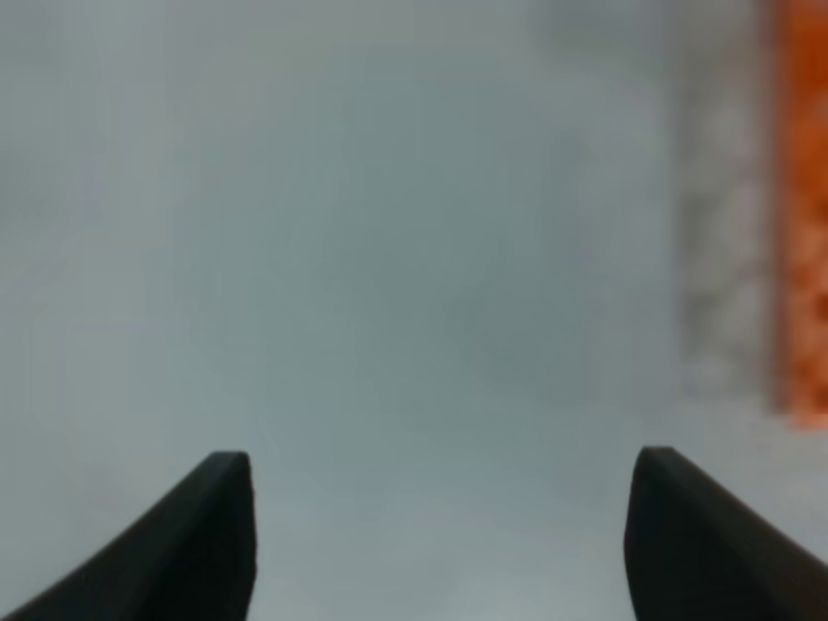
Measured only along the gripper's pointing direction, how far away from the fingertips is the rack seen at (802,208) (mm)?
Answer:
182 millimeters forward.
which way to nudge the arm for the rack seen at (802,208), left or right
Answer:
For the rack seen at (802,208), it's right.
